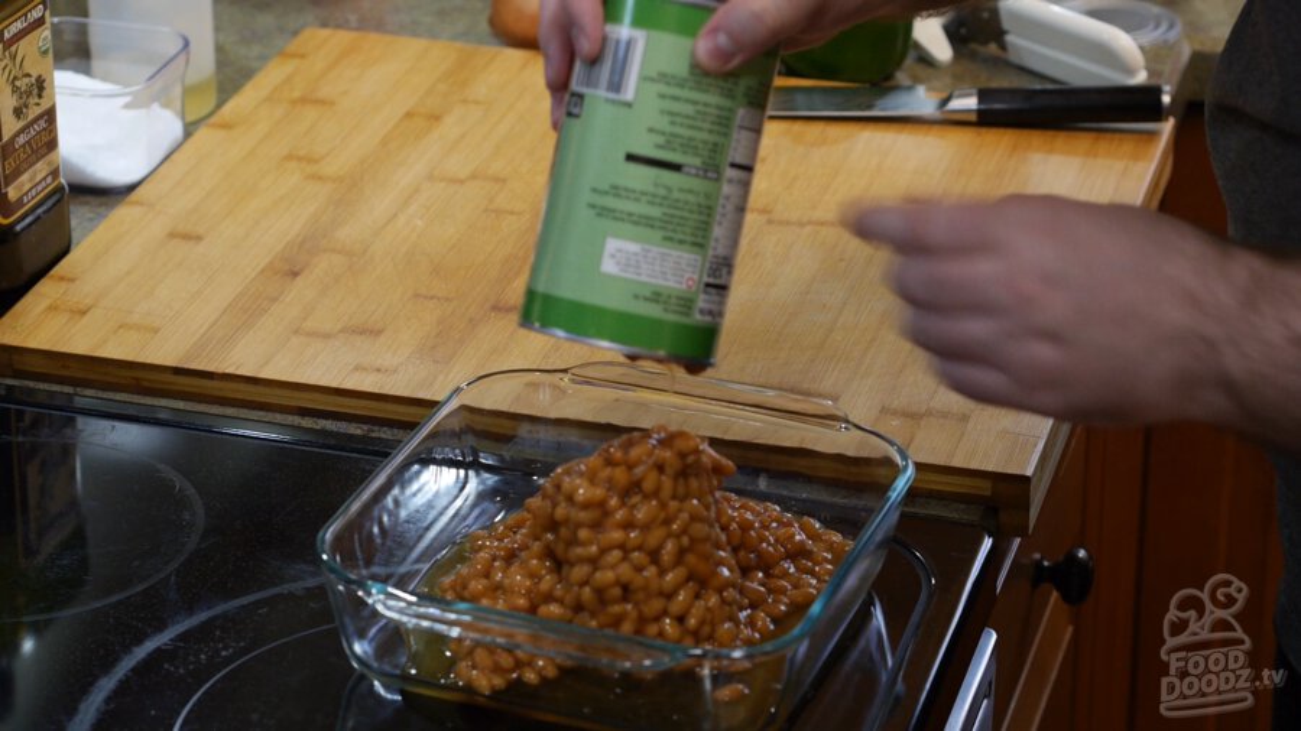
depth separation the point at x=1109, y=259 to the clear glass bowl at x=117, y=98: 42 centimetres.
camera-to-nutrition facts label at x=729, y=215 distance: 91 centimetres.
which farther the point at x=450, y=65 vs the point at x=714, y=562: The point at x=450, y=65.
camera depth of the knife with black handle at x=979, y=104: 137 centimetres.
